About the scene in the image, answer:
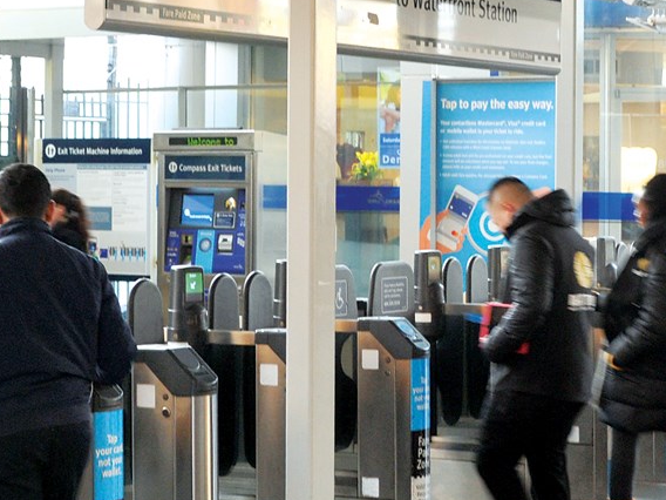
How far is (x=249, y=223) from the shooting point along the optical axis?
17.1m

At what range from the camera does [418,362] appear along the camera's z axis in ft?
34.7

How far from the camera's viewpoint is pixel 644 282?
415 inches

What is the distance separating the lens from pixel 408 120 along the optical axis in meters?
18.7

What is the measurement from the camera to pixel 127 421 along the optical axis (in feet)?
31.3

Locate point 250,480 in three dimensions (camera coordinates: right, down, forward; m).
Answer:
(-0.34, 0.96, 10.61)

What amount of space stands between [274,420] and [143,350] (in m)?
1.35

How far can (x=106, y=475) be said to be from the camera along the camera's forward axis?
7.96 metres

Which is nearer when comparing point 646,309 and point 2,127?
point 646,309

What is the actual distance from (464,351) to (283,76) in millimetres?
10645

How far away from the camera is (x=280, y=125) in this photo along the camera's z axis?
23551 mm

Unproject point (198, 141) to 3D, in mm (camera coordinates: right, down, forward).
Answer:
(-900, -727, 17167)

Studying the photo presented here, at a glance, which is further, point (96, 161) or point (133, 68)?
point (133, 68)

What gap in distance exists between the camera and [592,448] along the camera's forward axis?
13.0 m

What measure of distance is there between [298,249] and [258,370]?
2697mm

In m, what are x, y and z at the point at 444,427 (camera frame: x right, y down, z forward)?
(0.58, 0.92, 13.17)

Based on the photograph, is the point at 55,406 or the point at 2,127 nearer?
the point at 55,406

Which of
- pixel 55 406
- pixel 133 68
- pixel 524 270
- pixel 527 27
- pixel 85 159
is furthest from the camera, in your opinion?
pixel 133 68

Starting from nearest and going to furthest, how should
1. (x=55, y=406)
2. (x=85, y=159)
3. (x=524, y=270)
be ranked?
(x=55, y=406) < (x=524, y=270) < (x=85, y=159)

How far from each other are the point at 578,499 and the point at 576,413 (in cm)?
356

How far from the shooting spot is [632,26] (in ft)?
66.6

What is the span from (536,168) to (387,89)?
12.6ft

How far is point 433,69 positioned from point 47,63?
23.2 ft
